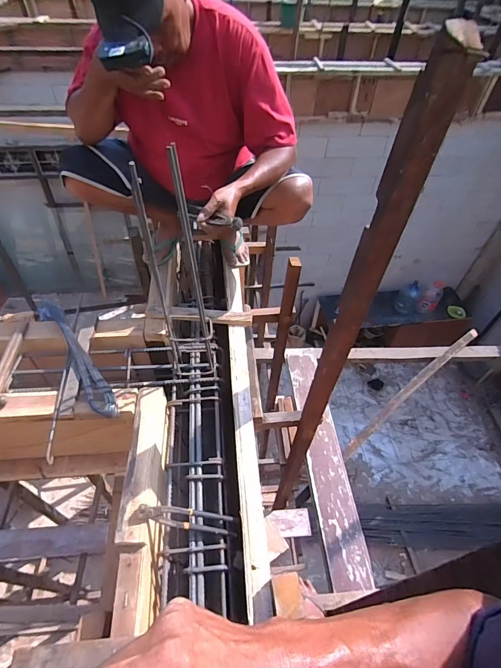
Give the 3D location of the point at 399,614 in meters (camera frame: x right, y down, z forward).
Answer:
(0.131, 0.247, 0.316)

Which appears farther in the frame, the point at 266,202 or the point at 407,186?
the point at 266,202

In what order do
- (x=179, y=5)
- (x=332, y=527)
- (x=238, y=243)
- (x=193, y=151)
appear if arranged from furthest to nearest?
1. (x=332, y=527)
2. (x=238, y=243)
3. (x=193, y=151)
4. (x=179, y=5)

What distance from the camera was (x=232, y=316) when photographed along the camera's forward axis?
110.0cm

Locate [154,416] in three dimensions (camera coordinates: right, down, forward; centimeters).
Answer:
(-25.3, 21.6, 94.4)

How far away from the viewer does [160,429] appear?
953 mm

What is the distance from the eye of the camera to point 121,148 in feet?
3.459

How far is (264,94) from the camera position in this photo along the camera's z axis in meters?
0.884

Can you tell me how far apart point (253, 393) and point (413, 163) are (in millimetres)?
1093

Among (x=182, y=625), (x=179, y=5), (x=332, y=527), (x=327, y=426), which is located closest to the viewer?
(x=182, y=625)

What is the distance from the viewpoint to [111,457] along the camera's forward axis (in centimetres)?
120.4

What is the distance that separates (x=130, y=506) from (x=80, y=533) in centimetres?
164.8

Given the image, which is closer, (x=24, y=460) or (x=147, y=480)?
(x=147, y=480)

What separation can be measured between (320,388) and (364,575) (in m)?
1.288

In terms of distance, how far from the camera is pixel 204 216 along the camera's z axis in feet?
2.792

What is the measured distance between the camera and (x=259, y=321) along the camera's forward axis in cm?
284.2

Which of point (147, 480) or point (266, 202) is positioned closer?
point (147, 480)

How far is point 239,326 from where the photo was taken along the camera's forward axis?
110.3cm

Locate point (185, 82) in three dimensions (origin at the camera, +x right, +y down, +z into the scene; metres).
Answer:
(-0.160, -0.613, 0.877)

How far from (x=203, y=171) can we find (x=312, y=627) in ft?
3.398

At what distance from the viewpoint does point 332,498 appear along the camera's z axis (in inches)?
83.05

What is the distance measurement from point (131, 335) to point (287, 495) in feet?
5.118

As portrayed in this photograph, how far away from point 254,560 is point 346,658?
50.3 centimetres
